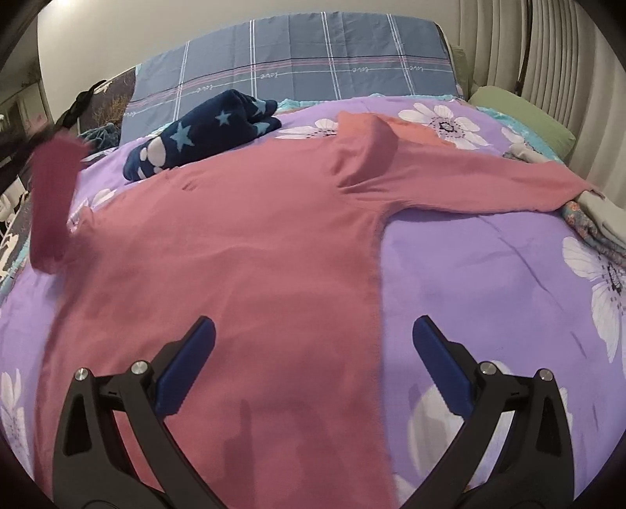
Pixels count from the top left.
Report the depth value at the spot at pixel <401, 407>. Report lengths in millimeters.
117 millimeters
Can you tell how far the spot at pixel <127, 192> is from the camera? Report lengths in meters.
0.323 meters
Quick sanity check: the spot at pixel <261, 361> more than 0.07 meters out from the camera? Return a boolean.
true
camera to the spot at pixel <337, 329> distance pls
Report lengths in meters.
0.153 meters
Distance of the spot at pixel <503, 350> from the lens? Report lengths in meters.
0.122 meters
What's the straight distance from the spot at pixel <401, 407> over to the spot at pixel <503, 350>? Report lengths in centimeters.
8.7 centimeters
